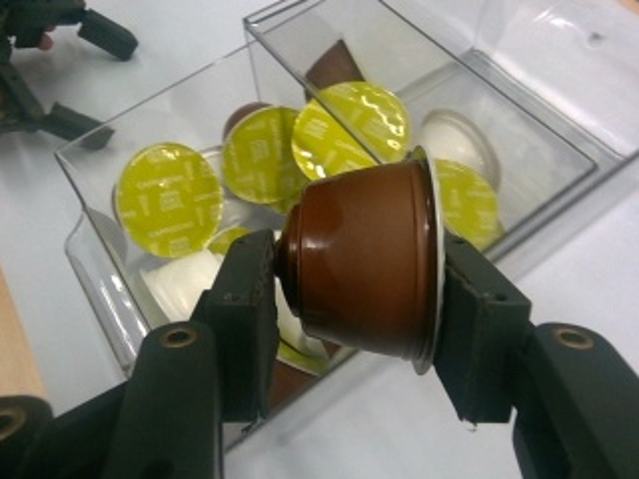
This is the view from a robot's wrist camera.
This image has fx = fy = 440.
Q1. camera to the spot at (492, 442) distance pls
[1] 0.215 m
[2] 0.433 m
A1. 1

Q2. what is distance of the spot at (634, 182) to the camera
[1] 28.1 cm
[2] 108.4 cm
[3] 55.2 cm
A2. 1

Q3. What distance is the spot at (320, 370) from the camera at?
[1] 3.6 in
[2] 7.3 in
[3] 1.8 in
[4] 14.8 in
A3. 2

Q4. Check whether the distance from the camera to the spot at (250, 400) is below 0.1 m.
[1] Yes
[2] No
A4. 1

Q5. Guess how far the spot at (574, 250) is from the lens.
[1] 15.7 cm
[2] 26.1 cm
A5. 2

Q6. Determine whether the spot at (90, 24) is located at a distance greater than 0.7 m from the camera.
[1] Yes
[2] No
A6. 2

